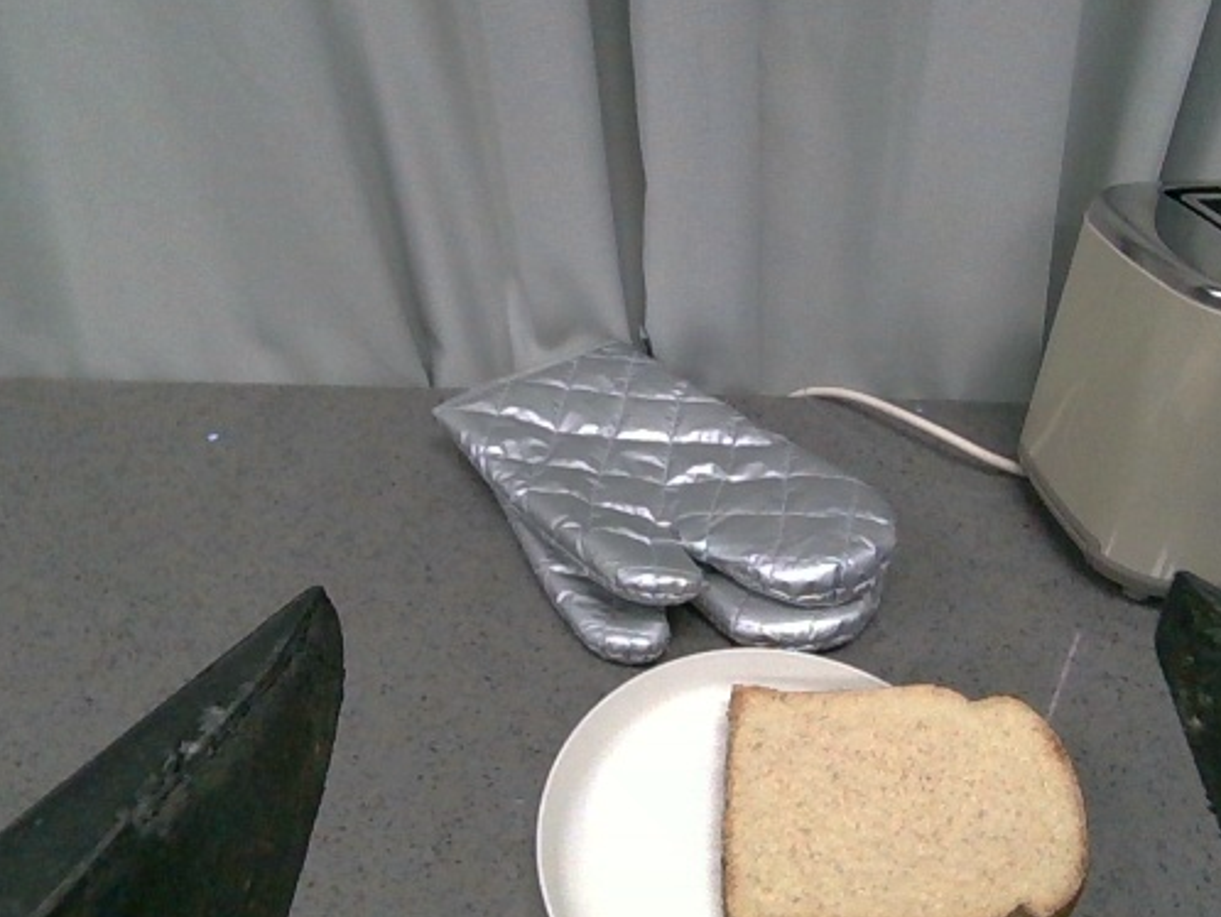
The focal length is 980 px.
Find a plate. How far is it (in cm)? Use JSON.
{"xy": [633, 795], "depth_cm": 41.2}
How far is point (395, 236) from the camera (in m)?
0.637
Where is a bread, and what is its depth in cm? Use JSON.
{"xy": [896, 815], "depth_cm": 38.7}
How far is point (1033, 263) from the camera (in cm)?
62.4
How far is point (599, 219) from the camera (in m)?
0.611
